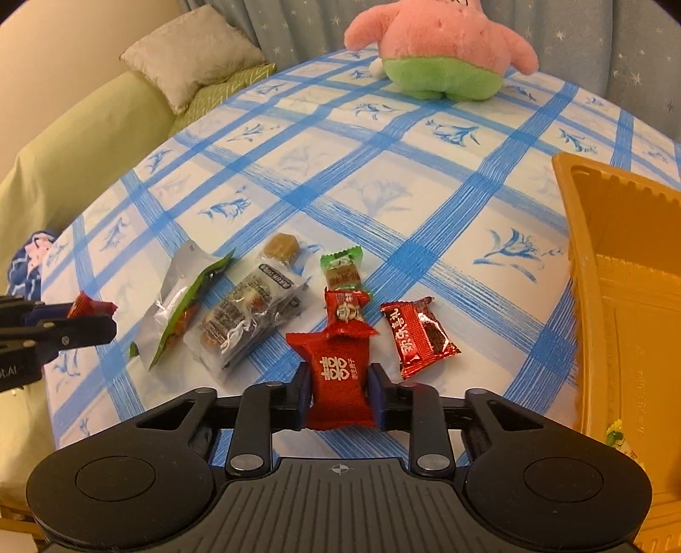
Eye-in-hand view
Tell me how far into the scene point column 255, row 123 sits, measured from the camera. (Unit: metres) Leave out the unit.
=> 0.393
Distance between point column 379, row 468 and point column 255, row 123 please
(Unit: metres) Leave out the unit.
=> 0.453
How far away from the viewer does point column 610, row 239 sit, in metres? Leave out the unit.
=> 0.169
Which is the more faraway one, point column 155, row 339 or point column 379, row 468?
=> point column 155, row 339
Pick the nearer of point column 313, row 226 and point column 325, row 151.
=> point column 313, row 226
Let me know whether point column 93, row 419 is farther from the camera than 0.3 metres.
=> no
